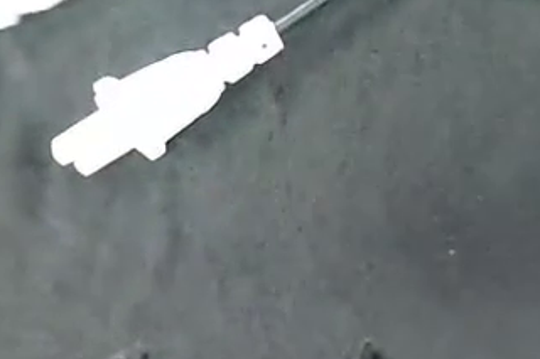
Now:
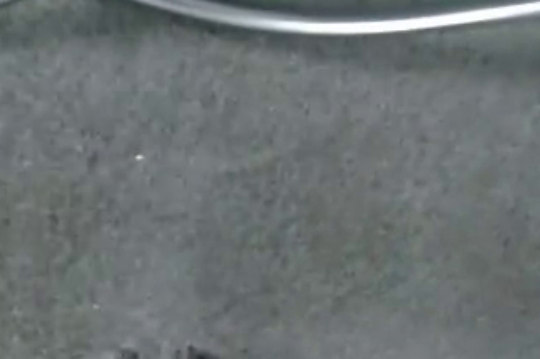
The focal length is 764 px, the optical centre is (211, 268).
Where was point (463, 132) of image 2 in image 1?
out of view
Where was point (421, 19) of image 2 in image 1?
out of view
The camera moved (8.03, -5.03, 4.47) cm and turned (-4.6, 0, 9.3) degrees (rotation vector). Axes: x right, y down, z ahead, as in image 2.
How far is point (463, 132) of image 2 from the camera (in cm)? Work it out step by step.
Match in image 1: out of view, so can't triangulate
Estimated depth ≈ 12.7 cm
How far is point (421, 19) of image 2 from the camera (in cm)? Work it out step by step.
Match in image 1: out of view, so can't triangulate
Estimated depth ≈ 12.0 cm
